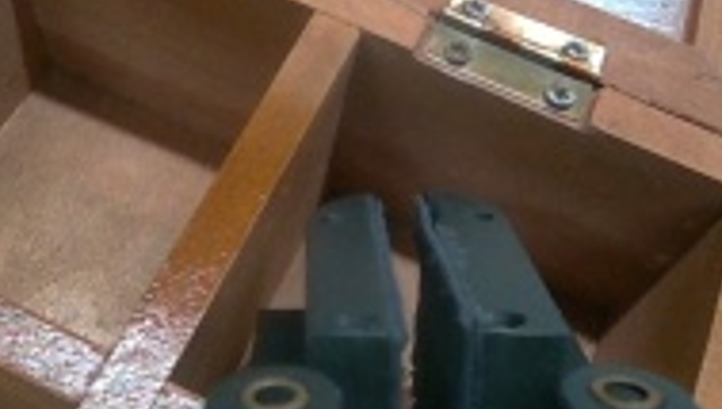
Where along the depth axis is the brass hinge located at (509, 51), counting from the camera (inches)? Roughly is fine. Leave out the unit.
5
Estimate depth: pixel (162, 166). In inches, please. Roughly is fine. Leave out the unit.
6
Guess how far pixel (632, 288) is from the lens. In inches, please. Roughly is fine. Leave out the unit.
5
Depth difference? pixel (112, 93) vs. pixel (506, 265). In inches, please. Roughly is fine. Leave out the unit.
3
